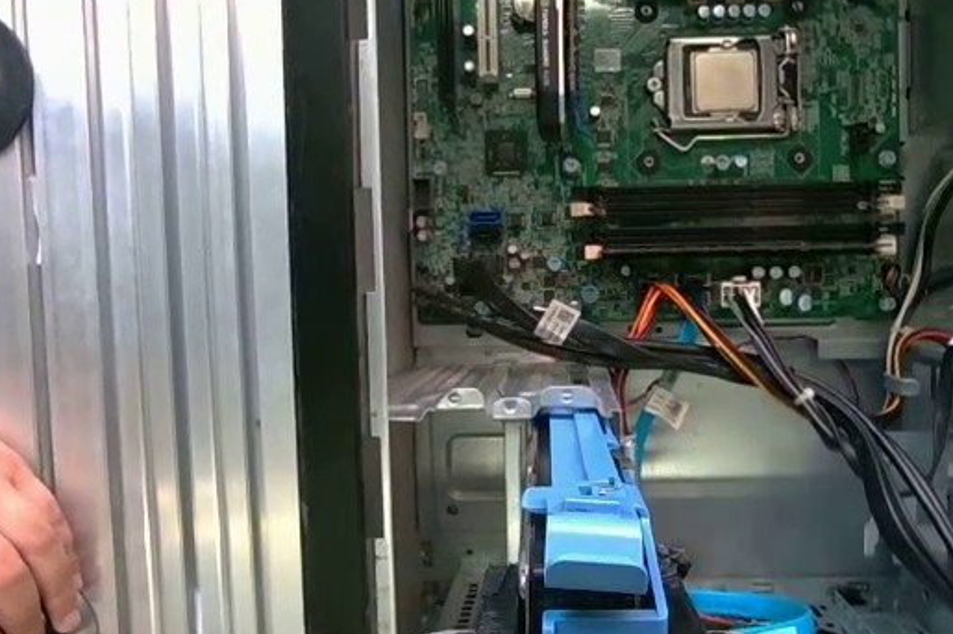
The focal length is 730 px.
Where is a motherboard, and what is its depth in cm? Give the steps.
Position in the image: (657, 71)
Opposite edges: (409, 89), (902, 89)
Span in the image = 902 − 409 = 493 px
True span ≈ 24.6 cm
Distance = focal length × true span ÷ span in the image = 730 × 24.6 ÷ 493 = 36.4 cm
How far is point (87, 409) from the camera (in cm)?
39.9
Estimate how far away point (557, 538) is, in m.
0.122
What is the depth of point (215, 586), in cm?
40.1
